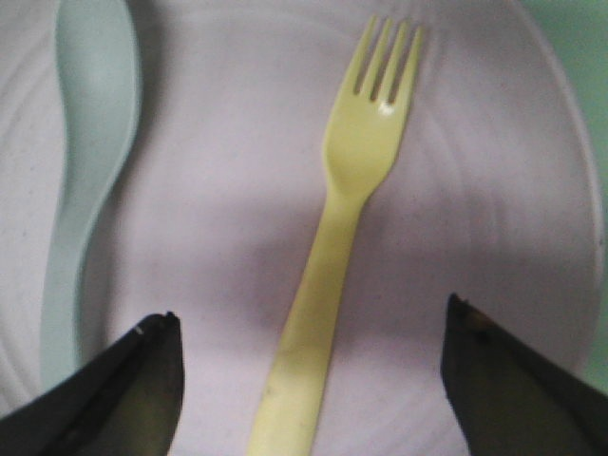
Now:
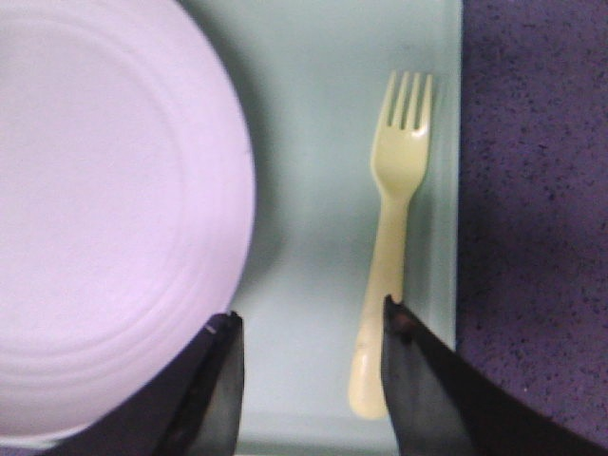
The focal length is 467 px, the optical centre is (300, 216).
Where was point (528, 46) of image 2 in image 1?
out of view
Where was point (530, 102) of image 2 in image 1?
out of view
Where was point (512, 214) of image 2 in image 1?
out of view
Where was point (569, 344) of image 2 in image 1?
out of view
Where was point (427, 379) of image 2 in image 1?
on the gripper
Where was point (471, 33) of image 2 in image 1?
out of view
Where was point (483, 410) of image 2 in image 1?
on the gripper
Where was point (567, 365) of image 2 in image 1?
out of view
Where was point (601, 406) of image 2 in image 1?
out of view
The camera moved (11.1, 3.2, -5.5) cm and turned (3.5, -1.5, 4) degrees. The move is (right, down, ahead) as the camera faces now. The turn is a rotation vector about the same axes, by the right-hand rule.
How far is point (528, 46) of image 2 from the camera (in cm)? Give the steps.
In image 1: out of view, so can't triangulate
Depth by eye ≈ 21.6 cm
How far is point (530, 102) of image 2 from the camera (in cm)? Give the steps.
In image 1: out of view, so can't triangulate
Depth by eye ≈ 21.6 cm
